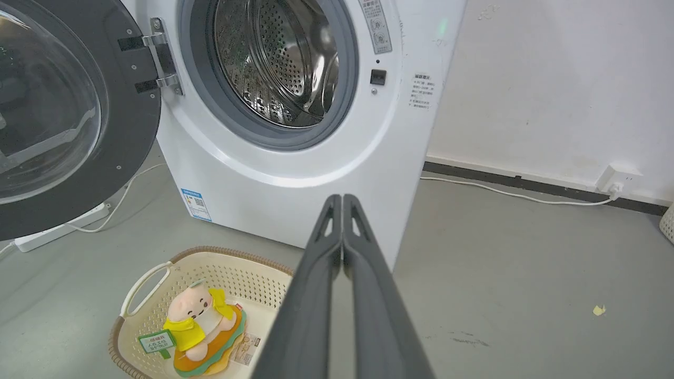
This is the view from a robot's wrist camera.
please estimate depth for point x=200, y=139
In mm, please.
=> 577 millimeters
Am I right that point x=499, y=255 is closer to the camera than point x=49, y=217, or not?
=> Nope
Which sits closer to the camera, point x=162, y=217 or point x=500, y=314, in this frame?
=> Point x=500, y=314
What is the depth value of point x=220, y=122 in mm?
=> 549 millimeters
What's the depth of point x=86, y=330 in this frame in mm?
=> 539 millimeters
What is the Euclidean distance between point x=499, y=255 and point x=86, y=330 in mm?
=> 1039 millimeters
